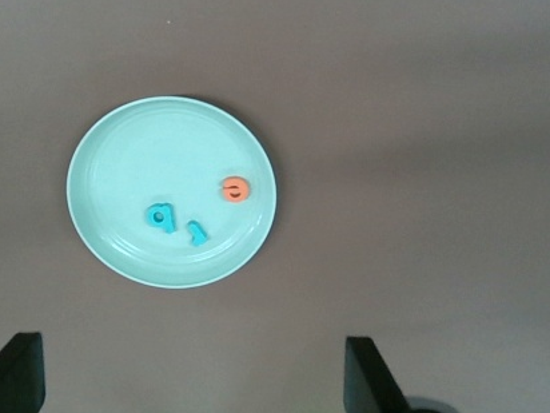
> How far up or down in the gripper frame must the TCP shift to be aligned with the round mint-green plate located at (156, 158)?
2.2 centimetres up.
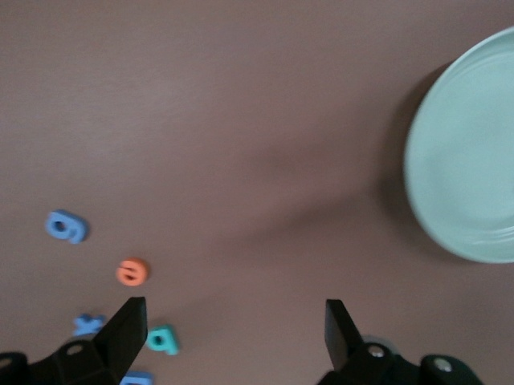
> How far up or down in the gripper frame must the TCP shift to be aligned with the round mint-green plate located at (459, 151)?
8.4 centimetres up.
